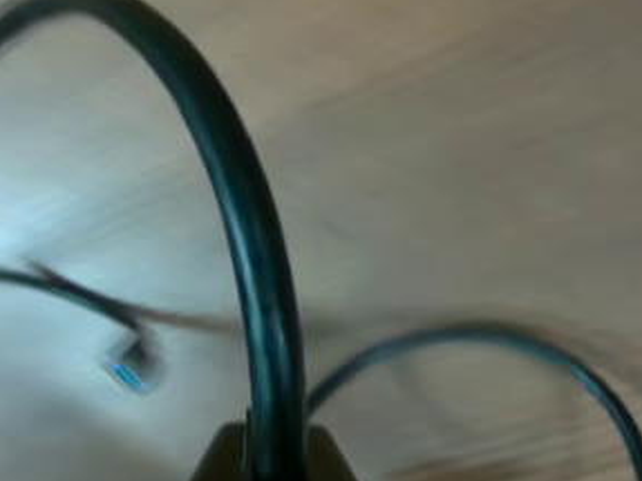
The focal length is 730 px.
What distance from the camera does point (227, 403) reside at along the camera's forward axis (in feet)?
0.914

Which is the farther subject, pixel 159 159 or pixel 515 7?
pixel 159 159

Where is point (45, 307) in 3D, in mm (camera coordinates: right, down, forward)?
(-116, 28, 302)

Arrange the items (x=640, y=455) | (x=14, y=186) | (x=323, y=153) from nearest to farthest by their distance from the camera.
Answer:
1. (x=640, y=455)
2. (x=323, y=153)
3. (x=14, y=186)

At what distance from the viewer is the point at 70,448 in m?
0.299

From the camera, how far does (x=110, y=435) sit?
0.294 meters

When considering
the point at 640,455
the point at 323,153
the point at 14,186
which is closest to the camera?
the point at 640,455

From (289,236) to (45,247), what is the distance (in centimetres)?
10.9

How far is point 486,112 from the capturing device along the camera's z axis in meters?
0.248

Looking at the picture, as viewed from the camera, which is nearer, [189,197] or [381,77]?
[381,77]

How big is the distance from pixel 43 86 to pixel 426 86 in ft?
0.532

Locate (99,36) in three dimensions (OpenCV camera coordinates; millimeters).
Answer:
(-92, -85, 291)

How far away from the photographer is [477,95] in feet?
0.816

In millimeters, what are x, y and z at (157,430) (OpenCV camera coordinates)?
(-65, 74, 287)

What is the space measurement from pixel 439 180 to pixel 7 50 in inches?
7.66

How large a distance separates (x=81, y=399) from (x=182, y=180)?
10.1cm

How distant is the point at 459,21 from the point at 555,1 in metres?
0.032

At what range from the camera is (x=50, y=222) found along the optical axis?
300 mm

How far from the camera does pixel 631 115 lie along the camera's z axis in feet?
0.772

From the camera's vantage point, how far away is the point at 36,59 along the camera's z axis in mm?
300

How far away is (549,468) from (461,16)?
0.504 ft

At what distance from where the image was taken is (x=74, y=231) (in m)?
0.296

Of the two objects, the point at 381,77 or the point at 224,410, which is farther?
the point at 224,410
